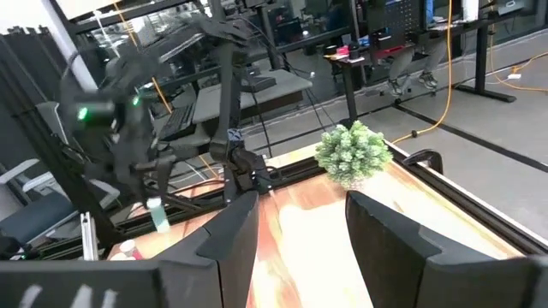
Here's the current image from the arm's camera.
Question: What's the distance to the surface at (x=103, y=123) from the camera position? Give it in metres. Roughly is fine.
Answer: 0.4 m

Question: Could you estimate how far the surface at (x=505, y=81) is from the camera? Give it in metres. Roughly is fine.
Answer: 2.9 m

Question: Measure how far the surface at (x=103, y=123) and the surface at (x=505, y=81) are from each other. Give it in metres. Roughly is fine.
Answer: 3.7 m

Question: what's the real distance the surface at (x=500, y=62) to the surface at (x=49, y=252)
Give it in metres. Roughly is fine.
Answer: 4.4 m

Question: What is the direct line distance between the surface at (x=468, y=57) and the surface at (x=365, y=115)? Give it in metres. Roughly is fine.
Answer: 1.8 m

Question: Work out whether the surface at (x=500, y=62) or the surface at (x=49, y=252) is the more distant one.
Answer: The surface at (x=500, y=62)

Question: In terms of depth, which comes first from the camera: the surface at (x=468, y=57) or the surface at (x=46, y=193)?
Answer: The surface at (x=46, y=193)

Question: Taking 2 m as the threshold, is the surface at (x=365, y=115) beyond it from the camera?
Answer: Yep

